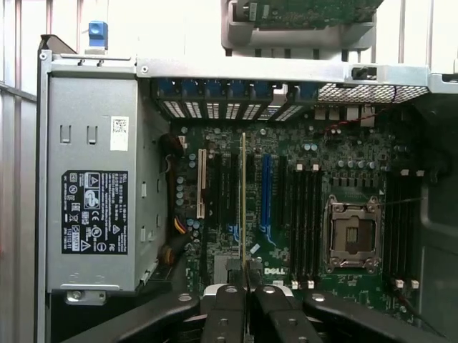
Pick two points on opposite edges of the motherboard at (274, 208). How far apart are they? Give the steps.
Actual span ≈ 31.7 cm
Endpoints: (175, 203), (417, 217)
Apparent span = √((417 − 175)² + (217 − 203)²) = 242 px
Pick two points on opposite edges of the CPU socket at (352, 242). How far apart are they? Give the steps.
Actual span ≈ 8.3 cm
Endpoints: (352, 267), (353, 203)
Apparent span = √((353 − 352)² + (267 − 203)²) = 64 px
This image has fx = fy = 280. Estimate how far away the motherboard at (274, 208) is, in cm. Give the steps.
Depth = focal length × actual span / apparent span = 280 × 31.7 / 242 = 36.7 cm
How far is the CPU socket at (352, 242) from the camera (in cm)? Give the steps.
Depth = focal length × actual span / apparent span = 280 × 8.3 / 64 = 36.3 cm
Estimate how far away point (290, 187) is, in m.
0.36
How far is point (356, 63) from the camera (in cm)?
21.3
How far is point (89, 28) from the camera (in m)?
0.21
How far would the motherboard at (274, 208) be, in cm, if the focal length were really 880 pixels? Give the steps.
Depth = focal length × actual span / apparent span = 880 × 31.7 / 242 = 115.3 cm
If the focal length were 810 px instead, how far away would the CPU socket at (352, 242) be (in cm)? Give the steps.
Depth = focal length × actual span / apparent span = 810 × 8.3 / 64 = 105.0 cm
